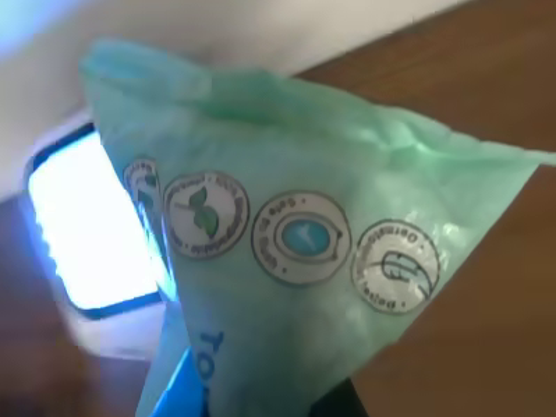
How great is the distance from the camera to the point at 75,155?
20.6 centimetres

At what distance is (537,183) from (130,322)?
0.624 feet

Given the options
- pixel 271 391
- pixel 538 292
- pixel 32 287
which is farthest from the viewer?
pixel 32 287

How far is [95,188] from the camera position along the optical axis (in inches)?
8.16

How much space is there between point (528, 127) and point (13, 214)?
367 millimetres

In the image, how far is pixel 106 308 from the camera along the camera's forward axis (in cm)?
20.9

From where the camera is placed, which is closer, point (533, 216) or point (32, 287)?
point (533, 216)

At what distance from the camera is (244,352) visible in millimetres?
68

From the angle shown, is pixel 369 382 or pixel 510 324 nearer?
pixel 510 324

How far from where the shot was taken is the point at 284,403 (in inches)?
2.55

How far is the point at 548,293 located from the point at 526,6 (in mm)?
131

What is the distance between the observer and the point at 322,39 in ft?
0.78

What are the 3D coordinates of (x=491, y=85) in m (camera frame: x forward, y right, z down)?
(0.214, 0.099, -0.057)

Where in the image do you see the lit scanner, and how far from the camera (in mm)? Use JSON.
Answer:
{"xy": [95, 246], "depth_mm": 211}

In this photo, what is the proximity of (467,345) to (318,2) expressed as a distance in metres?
0.17

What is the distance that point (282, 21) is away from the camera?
0.714ft

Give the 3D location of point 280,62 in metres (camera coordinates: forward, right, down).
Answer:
(0.250, 0.001, -0.082)

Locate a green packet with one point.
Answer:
(297, 265)

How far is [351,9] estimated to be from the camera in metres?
0.22
